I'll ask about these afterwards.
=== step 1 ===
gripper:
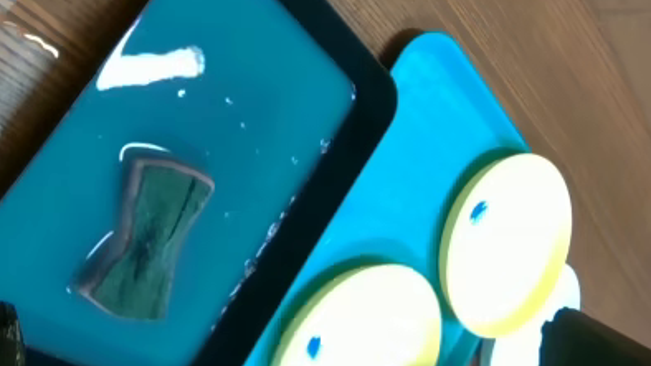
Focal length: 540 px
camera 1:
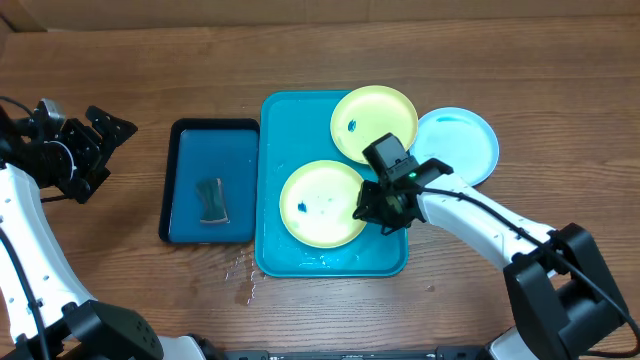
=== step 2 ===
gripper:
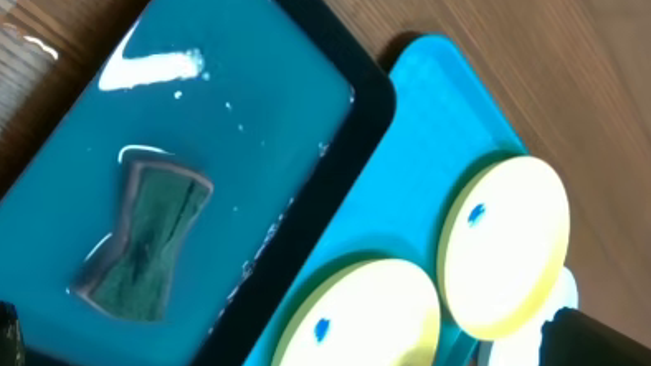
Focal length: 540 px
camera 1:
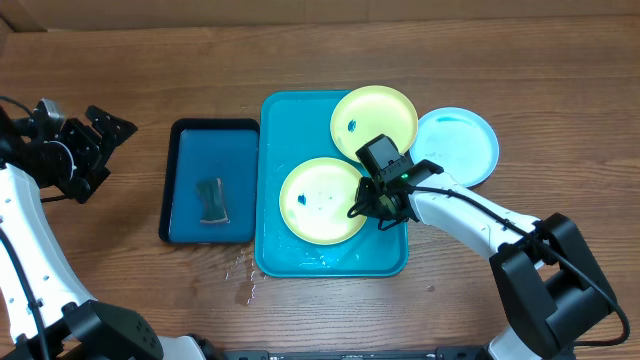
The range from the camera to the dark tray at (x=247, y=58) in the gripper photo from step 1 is 33.9 cm.
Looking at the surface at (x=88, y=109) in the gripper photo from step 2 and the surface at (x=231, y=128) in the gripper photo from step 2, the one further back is the surface at (x=231, y=128) in the gripper photo from step 2.
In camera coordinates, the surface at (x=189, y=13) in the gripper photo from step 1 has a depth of 30.6 cm.
